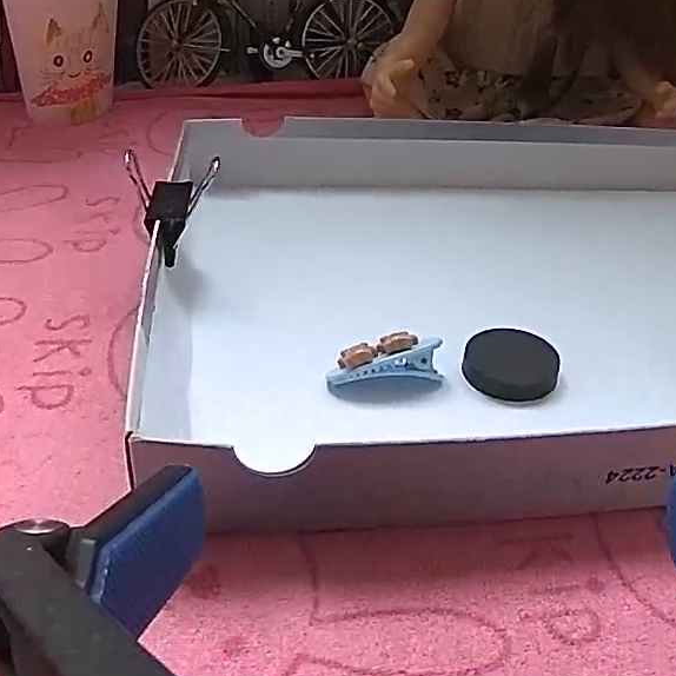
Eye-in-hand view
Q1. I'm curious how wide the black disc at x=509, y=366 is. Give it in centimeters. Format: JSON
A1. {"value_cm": 3.4}

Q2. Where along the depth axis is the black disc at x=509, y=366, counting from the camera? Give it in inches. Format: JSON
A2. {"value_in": 11.7}

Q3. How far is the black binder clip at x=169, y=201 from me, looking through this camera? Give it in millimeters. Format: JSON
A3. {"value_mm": 322}

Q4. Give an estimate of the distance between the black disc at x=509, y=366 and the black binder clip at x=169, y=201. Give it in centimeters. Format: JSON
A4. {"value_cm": 14.1}

